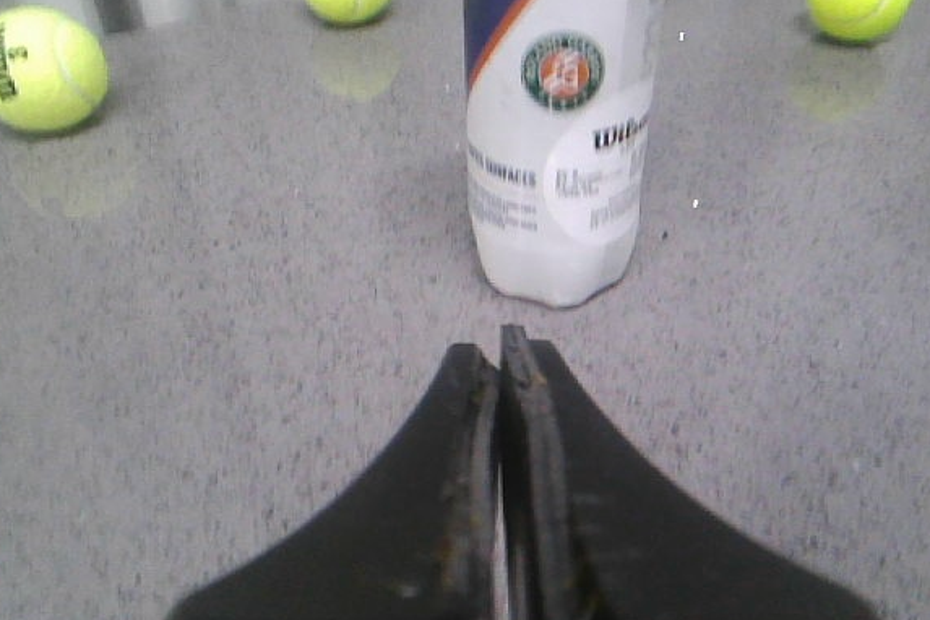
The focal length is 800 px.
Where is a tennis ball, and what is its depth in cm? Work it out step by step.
Pixel: (43, 72)
Endpoints: (42, 7), (42, 130)
Apparent size = 130 − 7 = 123 px
Actual size ≈ 6.6 cm
Depth = focal length × actual size ÷ apparent size = 800 × 6.6 ÷ 123 = 42.9 cm
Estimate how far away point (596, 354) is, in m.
0.32
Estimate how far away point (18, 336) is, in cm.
32.8
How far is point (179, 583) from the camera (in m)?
0.25
